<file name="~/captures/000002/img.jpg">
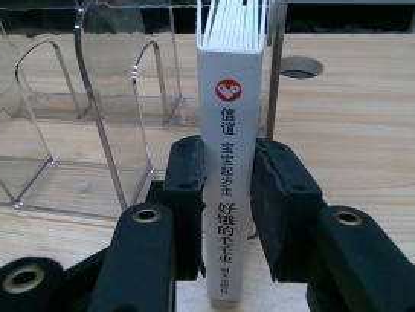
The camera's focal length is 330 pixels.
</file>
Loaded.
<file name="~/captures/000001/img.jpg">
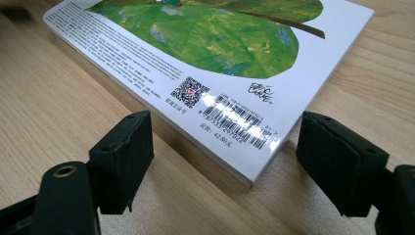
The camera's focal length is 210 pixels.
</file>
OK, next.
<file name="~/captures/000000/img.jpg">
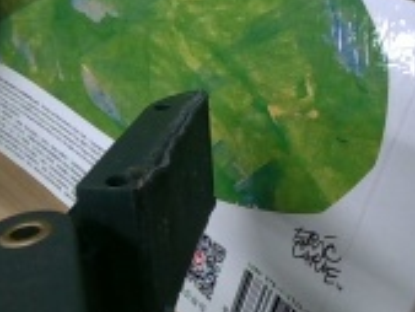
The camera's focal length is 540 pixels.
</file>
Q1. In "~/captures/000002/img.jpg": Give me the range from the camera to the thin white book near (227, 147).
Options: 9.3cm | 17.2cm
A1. 9.3cm

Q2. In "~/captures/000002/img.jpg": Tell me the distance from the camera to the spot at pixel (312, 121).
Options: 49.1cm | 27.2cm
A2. 27.2cm

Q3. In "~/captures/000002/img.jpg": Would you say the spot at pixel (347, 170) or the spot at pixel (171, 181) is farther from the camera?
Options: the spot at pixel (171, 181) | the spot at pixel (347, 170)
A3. the spot at pixel (347, 170)

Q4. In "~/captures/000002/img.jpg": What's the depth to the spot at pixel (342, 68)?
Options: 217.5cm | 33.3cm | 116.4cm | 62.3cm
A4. 33.3cm

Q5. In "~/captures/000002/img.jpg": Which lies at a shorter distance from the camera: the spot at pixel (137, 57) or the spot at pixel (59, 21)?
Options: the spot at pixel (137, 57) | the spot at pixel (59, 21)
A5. the spot at pixel (137, 57)

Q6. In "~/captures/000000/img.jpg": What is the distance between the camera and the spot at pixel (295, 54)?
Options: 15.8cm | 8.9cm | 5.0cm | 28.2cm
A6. 8.9cm

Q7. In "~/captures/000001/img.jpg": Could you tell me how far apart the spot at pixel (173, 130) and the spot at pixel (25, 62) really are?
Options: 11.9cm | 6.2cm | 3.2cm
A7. 11.9cm

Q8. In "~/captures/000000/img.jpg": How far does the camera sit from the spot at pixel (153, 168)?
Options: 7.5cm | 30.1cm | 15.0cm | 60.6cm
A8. 7.5cm

